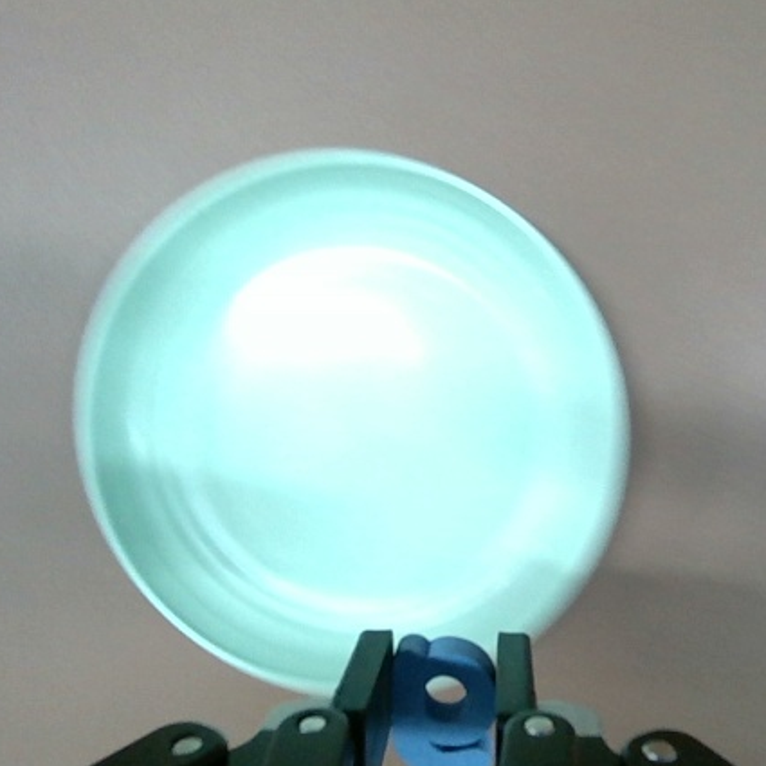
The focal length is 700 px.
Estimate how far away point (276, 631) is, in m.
0.276
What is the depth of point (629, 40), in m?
0.260
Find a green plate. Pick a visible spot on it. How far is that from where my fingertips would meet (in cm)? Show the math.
Where the fingertips would meet: pixel (443, 693), depth: about 16.4 cm
Green plate: pixel (355, 420), depth: about 27.4 cm
Ahead = object depth - fingertip depth = 27.4 - 16.4 = 11.0 cm
Right of the fingertips: about -4.1 cm
Down from the fingertips: about -6.6 cm
Distance = sqrt(ahead^2 + right^2 + down^2) = sqrt(11.0^2 + (-4.1)^2 + (-6.6)^2) = 13.5 cm
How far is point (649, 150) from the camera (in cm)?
26.4
